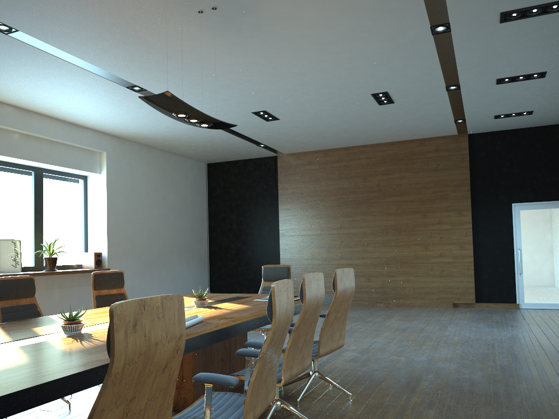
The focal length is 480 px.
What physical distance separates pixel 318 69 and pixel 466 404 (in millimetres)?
4503

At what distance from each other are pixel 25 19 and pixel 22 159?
358 centimetres

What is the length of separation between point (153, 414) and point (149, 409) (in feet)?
0.16

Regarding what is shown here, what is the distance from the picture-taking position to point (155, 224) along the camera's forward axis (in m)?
10.9

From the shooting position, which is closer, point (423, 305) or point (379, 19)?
point (379, 19)

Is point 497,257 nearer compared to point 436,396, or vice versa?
point 436,396

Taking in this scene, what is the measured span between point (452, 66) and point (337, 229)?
17.7 ft

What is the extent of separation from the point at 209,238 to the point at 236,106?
5.45 meters

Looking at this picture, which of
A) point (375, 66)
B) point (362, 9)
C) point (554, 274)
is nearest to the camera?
point (362, 9)

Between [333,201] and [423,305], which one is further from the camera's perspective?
[333,201]

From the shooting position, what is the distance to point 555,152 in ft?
31.9

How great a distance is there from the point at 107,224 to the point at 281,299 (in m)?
7.76

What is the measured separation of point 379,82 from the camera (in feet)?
23.1

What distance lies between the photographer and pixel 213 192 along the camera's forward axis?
12.9m

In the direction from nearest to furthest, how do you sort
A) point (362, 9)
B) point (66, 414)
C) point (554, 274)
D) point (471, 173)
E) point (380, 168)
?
point (66, 414) < point (362, 9) < point (554, 274) < point (471, 173) < point (380, 168)

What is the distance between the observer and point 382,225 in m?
11.0

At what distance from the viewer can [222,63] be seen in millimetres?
6176

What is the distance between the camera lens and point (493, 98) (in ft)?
26.1

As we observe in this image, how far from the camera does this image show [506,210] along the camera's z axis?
10052mm

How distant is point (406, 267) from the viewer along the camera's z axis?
35.2 ft

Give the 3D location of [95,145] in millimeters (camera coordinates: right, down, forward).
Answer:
(-3530, -1662, 9292)

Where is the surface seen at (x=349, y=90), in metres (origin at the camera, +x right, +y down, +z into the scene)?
(1.07, -2.15, 7.36)

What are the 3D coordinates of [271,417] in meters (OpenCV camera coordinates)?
(-0.07, 1.44, 3.74)
